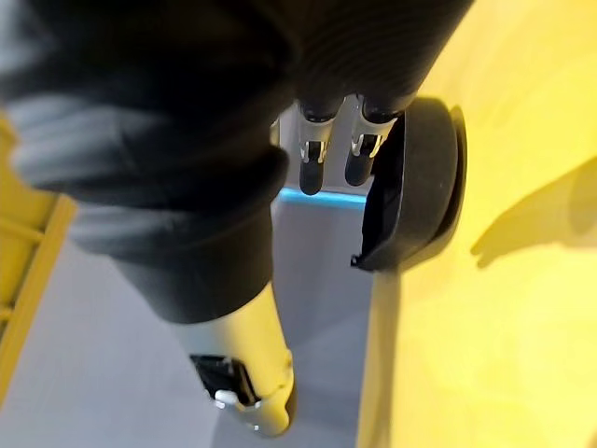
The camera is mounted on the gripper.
Give me the depth of the point at (566, 314).
=> 14.2 cm.
Depth reading at the point at (395, 415)?
=> 33.2 cm.
Depth of the point at (86, 350) from the viewer?
=> 87.3 cm.
For this image, determine the depth of the point at (501, 413).
=> 17.3 cm.
What's the depth to the point at (341, 199)?
=> 89.8 cm.
What depth would a depth sensor at the camera report for the point at (155, 27)?
=> 4.1 cm.
Can you tell how far the point at (514, 296) is from the camera?
=> 18.1 cm.
